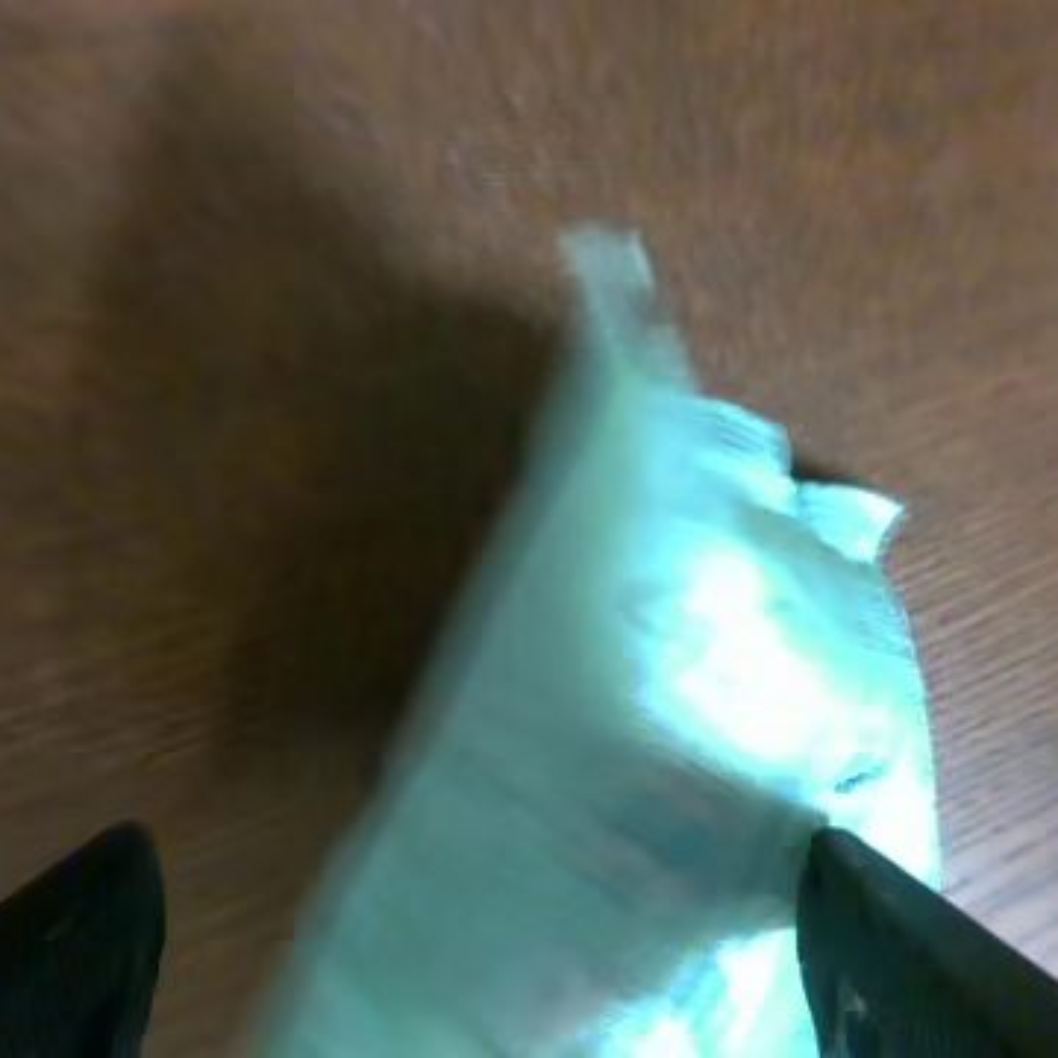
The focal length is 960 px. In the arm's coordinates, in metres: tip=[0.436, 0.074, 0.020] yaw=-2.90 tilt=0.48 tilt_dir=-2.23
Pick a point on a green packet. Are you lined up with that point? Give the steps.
Green packet: at (668, 715)
Going straight down, the gripper lands at: (421, 813)
Offset right in the picture ≈ 0.023 m
Offset up in the picture ≈ 0.014 m
Picture right, in the arm's axes = (cos(yaw), sin(yaw)) = (cos(-2.90), sin(-2.90)) = (-0.971, -0.239)
Picture up, in the arm's axes = (-sin(yaw), cos(yaw)) = (0.239, -0.971)
Move = offset right * picture right + offset up * picture up = 0.023 * (-0.971, -0.239) + 0.014 * (0.239, -0.971) = (-0.019, -0.019) m
Goal = tip + move = (0.436, 0.074) + (-0.019, -0.019) = (0.417, 0.055) m
Length of the move = sqrt((-0.019)^2 + (-0.019)^2) = 0.027 m
Lined up (within 0.02 m)? 0.027 >= 0.02, so no
